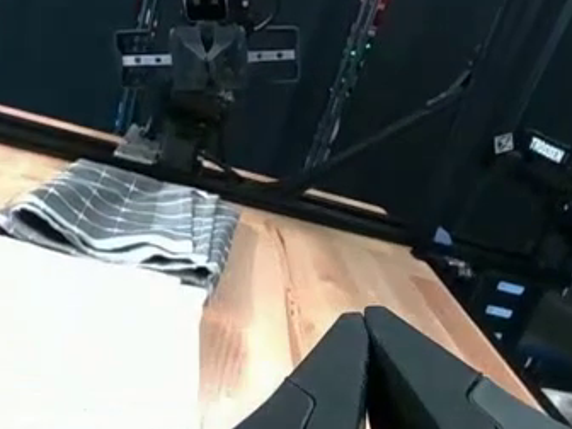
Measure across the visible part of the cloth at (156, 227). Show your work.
Actual span ~ 18.4 cm
Edge pixels: (29, 194), (228, 246)
Span in the image = sqrt((228 - 29)**2 + (246 - 194)**2) = 206 px
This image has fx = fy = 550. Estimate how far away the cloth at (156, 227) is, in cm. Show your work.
Depth = focal length * actual span / span in the image = 550 * 18.4 / 206 = 49.1 cm
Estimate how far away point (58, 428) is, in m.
0.263
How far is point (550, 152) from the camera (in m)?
0.792
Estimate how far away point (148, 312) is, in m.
0.391
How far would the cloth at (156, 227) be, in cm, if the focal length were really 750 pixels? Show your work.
Depth = focal length * actual span / span in the image = 750 * 18.4 / 206 = 67.0 cm
